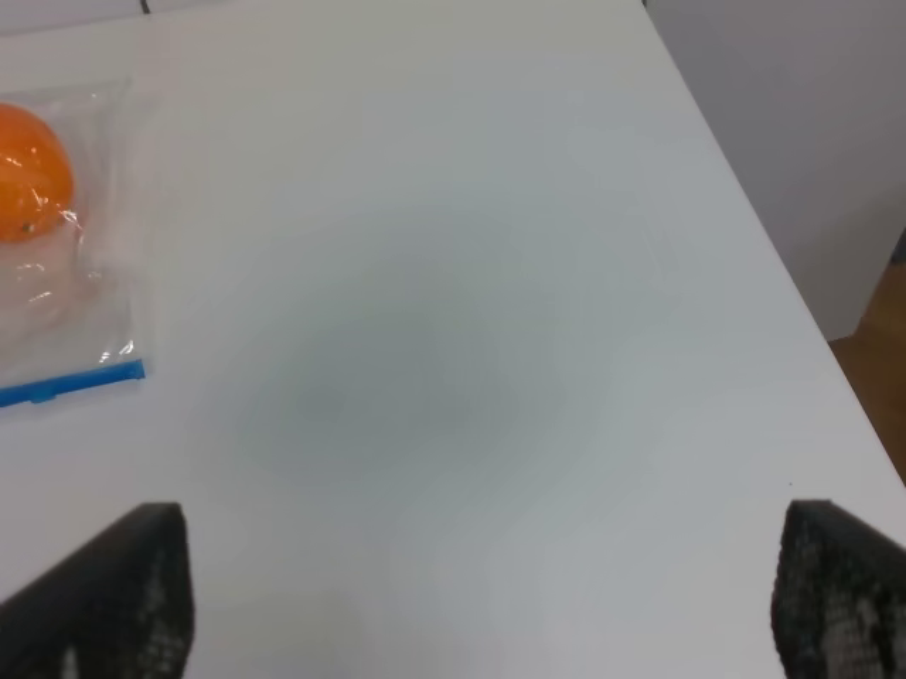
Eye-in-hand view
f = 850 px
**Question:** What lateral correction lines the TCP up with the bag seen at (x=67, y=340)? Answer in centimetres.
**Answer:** 21.1cm left

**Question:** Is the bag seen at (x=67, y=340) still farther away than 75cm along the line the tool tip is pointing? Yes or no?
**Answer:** no

